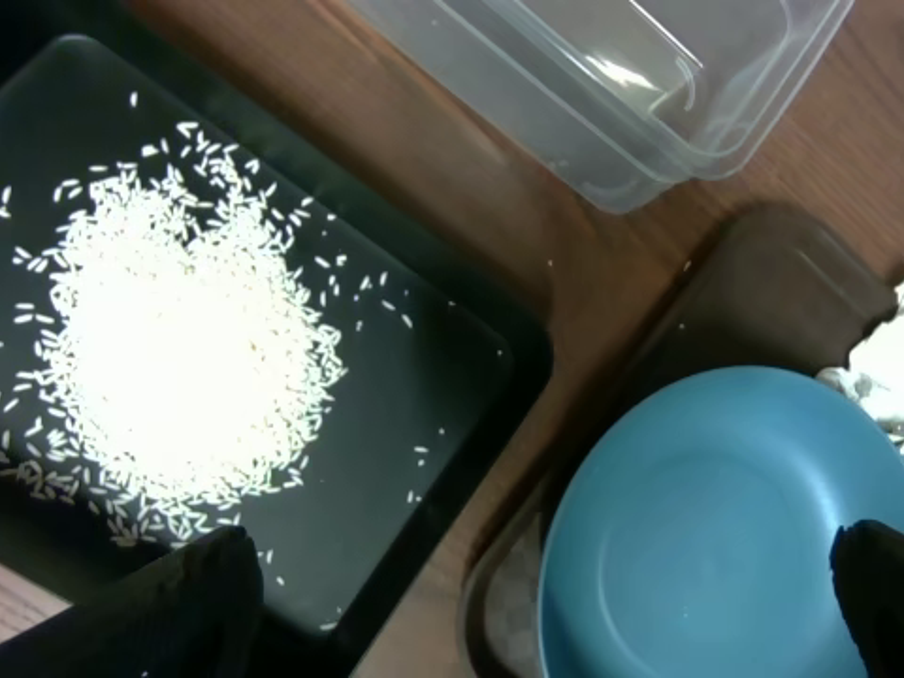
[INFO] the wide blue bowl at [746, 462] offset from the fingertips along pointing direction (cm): 19.1
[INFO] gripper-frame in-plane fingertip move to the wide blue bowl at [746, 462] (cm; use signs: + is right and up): 10.8, -12.8
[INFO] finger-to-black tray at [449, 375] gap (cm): 20.1
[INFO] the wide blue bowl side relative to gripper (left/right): right
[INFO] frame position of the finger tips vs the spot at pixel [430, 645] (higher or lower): higher
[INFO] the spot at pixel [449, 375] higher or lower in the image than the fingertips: higher
